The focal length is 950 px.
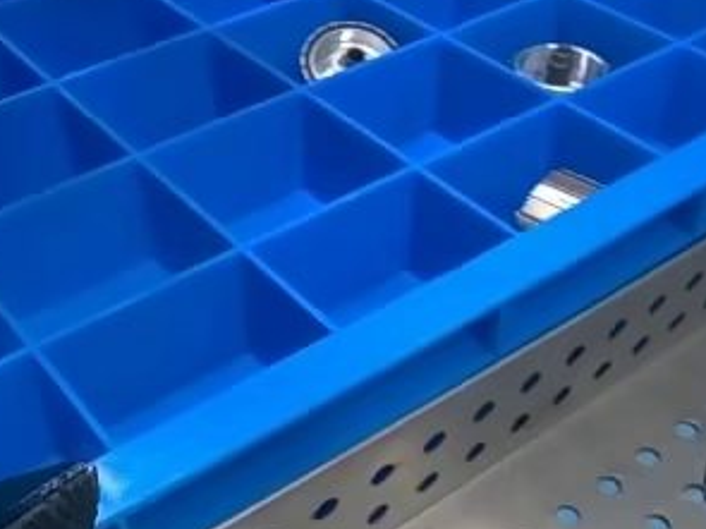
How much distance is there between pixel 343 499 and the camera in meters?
0.20

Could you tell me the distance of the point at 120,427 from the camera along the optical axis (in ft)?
0.79

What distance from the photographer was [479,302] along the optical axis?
8.28 inches

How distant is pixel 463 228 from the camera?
26.8 centimetres

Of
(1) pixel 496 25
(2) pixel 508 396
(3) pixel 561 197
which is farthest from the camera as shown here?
(1) pixel 496 25

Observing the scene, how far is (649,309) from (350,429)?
100 mm

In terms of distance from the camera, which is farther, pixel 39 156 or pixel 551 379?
pixel 39 156

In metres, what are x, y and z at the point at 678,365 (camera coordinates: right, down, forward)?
(0.095, 0.030, 0.281)

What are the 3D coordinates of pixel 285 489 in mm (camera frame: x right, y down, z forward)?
(-13, 45, 186)

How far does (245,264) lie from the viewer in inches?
9.61

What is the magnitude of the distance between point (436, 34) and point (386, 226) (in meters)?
0.09

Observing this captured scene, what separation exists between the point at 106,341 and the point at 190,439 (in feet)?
0.20

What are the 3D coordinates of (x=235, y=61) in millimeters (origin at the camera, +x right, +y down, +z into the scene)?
(-39, -67, 322)

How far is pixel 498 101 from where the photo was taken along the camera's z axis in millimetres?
319

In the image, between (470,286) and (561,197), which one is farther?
(561,197)

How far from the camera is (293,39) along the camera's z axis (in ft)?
1.16

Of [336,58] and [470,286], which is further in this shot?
[336,58]

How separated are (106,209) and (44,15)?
0.11 metres

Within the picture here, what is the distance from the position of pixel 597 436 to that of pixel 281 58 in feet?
0.58

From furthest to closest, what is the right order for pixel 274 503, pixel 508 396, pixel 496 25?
pixel 496 25 > pixel 508 396 > pixel 274 503

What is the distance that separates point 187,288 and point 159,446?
0.07 metres

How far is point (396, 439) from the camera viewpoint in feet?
0.67

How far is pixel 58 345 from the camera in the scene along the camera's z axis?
218 millimetres
